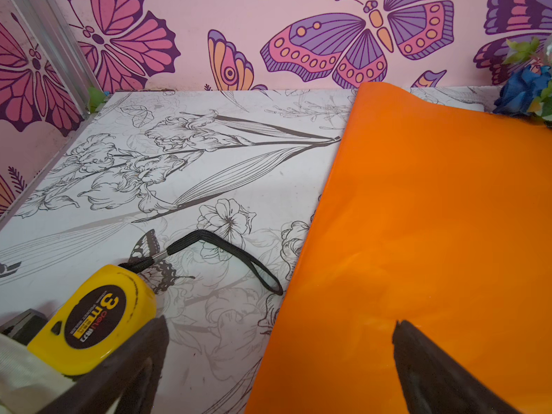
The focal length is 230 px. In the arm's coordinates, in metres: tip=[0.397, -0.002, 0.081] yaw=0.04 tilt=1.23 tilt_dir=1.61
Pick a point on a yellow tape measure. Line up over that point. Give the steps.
Yellow tape measure: at (98, 318)
Spot straight below the gripper: (276, 371)
Gap right in the image ≈ -0.106 m
Gap up in the image ≈ 0.022 m
Image right, in the arm's axes = (cos(yaw), sin(yaw)) = (cos(0.04), sin(0.04)) = (0.999, 0.040)
Image up, in the arm's axes = (-sin(yaw), cos(yaw)) = (-0.040, 0.999)
Move = gap right × image right + gap up × image up = -0.106 × (0.999, 0.040) + 0.022 × (-0.040, 0.999) = (-0.107, 0.018) m
Target = tip + move = (0.397, -0.002) + (-0.107, 0.018) = (0.290, 0.016) m
Length of the move = √((-0.107)² + 0.018²) = 0.109 m
Lined up before moving (within 0.02 m)? 0.109 ≥ 0.02, so no
